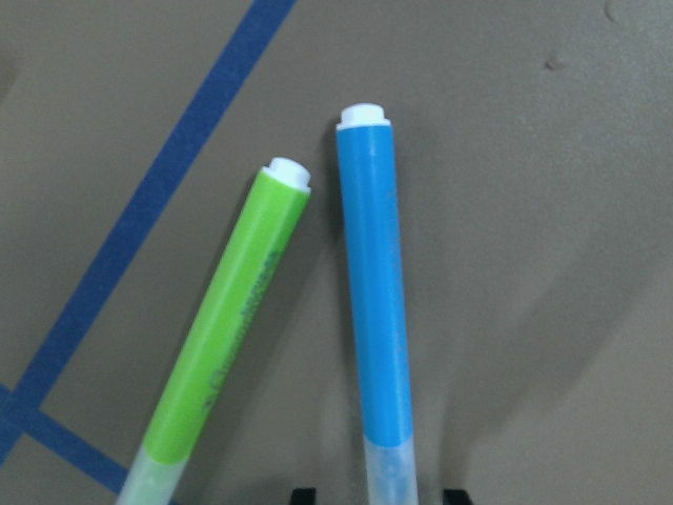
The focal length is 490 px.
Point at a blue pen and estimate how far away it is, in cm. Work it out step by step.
Pixel: (365, 146)
Opposite edges: (353, 306), (403, 303)
Span in pixels = sqrt((403 - 353)^2 + (306 - 303)^2) = 50 px
Actual span ≈ 1.4 cm
Distance from the camera = focal length * actual span / span in pixels = 490 * 1.4 / 50 = 13.7 cm
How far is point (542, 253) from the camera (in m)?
0.149
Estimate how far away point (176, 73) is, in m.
0.146
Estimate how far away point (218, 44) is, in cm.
14.4
